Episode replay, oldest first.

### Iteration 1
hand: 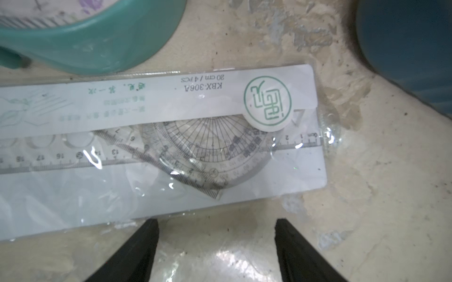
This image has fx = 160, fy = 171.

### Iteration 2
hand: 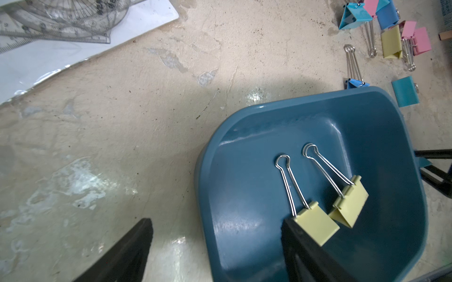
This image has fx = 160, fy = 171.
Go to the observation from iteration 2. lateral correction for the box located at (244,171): right by 2.4 cm
